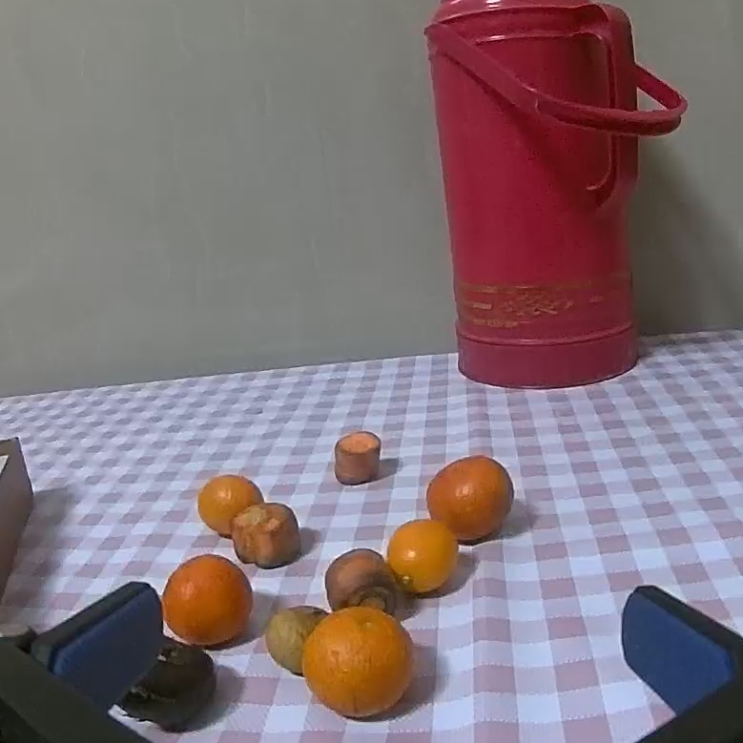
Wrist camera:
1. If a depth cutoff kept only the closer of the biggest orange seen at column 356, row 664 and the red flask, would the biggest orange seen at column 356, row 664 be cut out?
no
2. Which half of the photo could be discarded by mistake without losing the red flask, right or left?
left
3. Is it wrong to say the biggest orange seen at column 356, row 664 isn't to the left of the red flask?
yes
